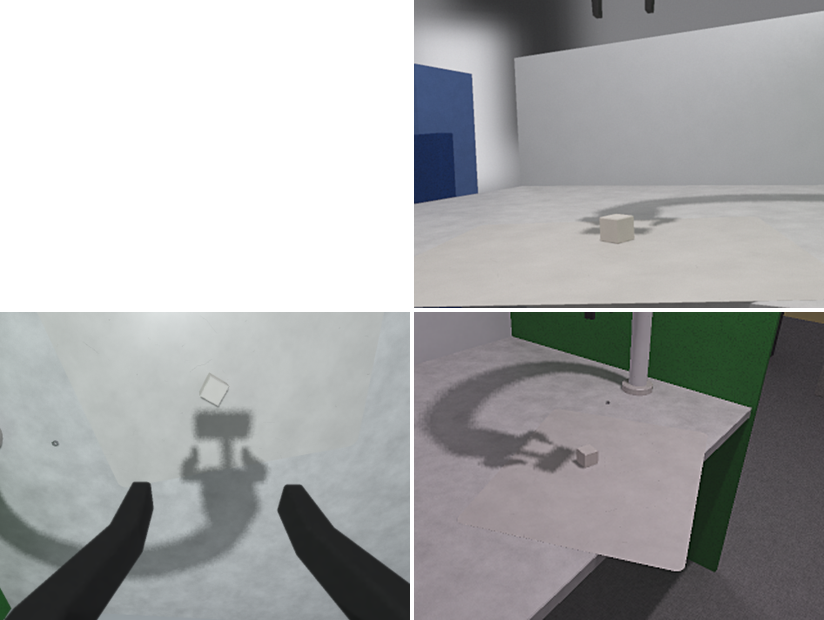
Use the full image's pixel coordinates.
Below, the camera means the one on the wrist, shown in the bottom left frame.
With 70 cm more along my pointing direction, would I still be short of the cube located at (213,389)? no
